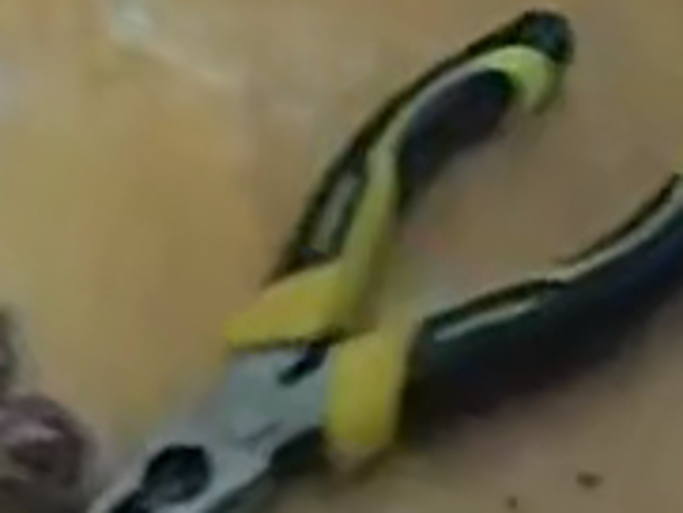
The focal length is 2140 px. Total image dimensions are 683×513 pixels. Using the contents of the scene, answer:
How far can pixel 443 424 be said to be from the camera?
1.131ft

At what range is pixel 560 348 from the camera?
0.351m

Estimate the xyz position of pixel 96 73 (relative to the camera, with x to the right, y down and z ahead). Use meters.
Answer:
(-0.047, -0.035, 0.410)

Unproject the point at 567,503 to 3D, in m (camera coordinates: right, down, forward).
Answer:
(0.037, 0.040, 0.345)

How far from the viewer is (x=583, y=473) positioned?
347 millimetres

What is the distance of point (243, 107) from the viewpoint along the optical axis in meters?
0.402

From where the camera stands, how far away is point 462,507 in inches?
13.49

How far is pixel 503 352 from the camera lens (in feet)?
1.143

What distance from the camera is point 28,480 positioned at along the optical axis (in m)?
0.328

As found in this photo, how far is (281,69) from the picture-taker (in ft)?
1.352

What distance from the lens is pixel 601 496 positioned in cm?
34.6

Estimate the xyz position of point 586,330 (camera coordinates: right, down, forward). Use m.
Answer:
(0.040, 0.012, 0.352)
